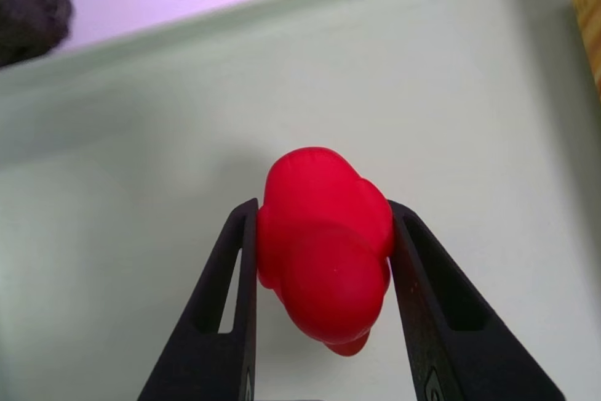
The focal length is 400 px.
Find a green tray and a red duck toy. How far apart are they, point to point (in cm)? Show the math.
Green tray: pixel (81, 247), depth ~ 18.5 cm
Red duck toy: pixel (323, 247), depth ~ 10.8 cm
Offset across the image ~ 10.7 cm
Depth offset = 18.5 - 10.8 = 7.7 cm
Distance = sqrt(offset across the image**2 + depth offset**2) = sqrt(10.7**2 + 7.7**2) = 13.2 cm
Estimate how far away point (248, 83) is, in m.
0.188
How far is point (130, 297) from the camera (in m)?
0.182
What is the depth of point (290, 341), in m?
0.177
